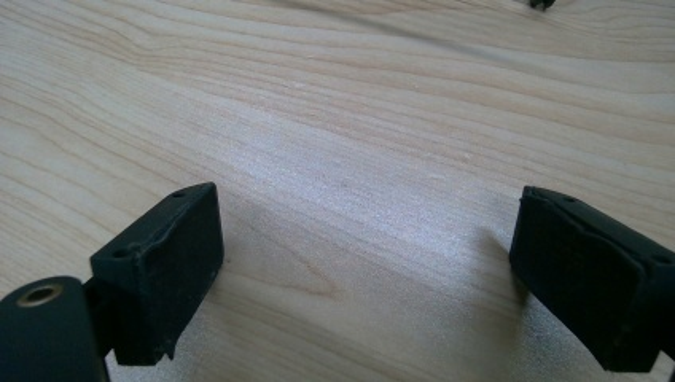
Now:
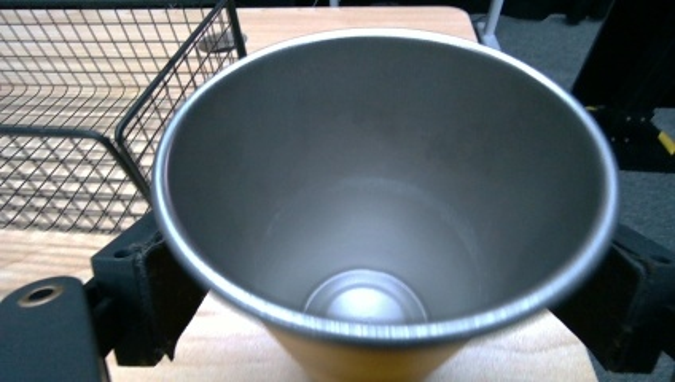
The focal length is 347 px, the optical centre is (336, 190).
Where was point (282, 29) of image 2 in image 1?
out of view
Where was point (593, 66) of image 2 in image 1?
out of view
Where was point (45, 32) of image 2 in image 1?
out of view
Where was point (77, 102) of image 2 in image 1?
out of view
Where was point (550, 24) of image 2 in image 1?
out of view
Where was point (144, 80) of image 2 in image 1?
out of view
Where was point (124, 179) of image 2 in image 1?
out of view
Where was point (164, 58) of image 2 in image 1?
out of view
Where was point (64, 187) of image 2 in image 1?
out of view
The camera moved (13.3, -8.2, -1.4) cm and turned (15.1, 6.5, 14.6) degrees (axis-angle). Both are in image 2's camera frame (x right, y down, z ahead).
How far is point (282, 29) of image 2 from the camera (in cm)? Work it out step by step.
In image 1: out of view, so can't triangulate
Depth by eye ≈ 35.9 cm
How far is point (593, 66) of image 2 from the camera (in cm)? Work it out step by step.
In image 1: out of view, so can't triangulate
Depth by eye ≈ 104.8 cm
